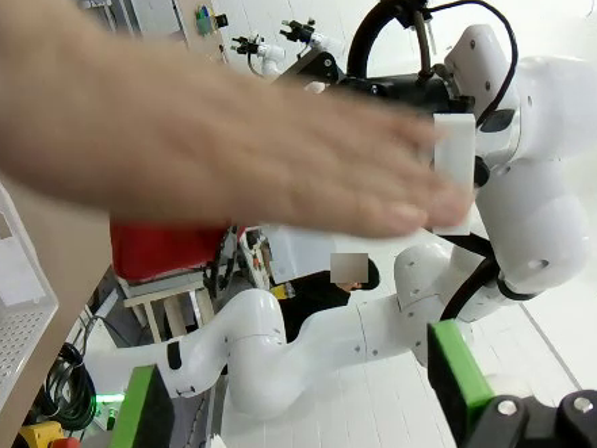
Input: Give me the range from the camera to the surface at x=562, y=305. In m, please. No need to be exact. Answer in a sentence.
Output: The surface at x=562, y=305 has a depth from the camera of 3.05 m.
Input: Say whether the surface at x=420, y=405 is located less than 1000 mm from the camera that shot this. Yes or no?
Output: No
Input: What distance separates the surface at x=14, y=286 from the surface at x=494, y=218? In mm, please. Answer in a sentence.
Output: The surface at x=494, y=218 lies at a distance from the surface at x=14, y=286 of about 504 mm.
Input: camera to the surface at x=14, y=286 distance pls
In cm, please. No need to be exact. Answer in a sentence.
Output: The surface at x=14, y=286 appears at a camera distance of 48 cm.
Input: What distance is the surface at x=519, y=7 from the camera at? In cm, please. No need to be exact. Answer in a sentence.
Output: The camera is separated from the surface at x=519, y=7 by 342 cm.
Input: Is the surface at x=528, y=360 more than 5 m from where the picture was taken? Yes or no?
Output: No
